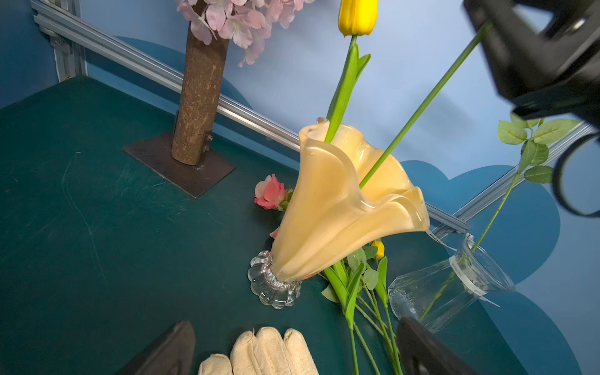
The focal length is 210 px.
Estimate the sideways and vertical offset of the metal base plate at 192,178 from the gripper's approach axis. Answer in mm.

179 mm to the left, then 45 mm down

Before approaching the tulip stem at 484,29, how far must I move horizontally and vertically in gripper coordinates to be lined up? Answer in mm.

129 mm to the right, then 121 mm up

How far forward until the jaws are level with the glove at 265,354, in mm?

77 mm

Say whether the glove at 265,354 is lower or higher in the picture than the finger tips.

Lower

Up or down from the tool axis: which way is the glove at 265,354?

Down

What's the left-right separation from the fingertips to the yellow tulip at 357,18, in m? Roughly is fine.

0.05 m to the right

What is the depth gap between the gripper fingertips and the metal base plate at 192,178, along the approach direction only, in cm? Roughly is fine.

28 cm

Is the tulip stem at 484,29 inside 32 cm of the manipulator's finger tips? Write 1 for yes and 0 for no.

1

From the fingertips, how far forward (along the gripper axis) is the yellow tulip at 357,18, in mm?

161 mm

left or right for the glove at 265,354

Left

